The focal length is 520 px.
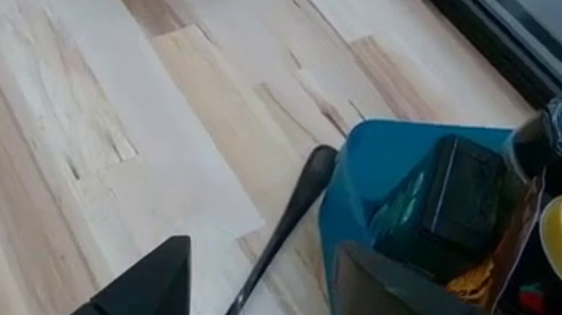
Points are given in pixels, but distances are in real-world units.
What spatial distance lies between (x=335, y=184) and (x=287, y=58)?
12.9 centimetres

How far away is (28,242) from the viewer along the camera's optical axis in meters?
0.253

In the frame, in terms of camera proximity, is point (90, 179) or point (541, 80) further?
point (541, 80)

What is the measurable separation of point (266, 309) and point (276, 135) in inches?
4.35

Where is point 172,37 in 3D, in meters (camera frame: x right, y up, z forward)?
(-0.074, 0.081, 0.350)

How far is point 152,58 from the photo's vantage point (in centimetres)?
33.5

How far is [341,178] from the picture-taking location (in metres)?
0.257

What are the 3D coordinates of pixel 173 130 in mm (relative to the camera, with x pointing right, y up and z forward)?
(-65, 16, 311)

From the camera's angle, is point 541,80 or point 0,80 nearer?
point 0,80

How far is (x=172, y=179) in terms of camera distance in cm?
29.4

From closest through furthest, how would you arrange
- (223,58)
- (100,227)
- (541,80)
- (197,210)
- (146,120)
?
(100,227) → (197,210) → (146,120) → (223,58) → (541,80)

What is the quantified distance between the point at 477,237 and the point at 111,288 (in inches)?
7.20

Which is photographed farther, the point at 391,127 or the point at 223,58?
the point at 223,58

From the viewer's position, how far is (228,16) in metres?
0.372

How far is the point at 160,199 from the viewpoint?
0.936 feet

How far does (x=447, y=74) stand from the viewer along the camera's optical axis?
1.303 ft

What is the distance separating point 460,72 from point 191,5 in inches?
7.95

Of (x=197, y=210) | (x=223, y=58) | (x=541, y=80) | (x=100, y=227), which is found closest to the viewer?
(x=100, y=227)

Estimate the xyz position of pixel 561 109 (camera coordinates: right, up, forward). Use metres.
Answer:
(0.121, 0.021, 0.244)

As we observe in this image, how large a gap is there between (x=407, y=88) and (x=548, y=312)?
0.639 feet

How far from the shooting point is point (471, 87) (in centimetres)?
39.6

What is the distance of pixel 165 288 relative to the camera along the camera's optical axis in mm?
77

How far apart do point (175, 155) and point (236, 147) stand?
3.8 centimetres
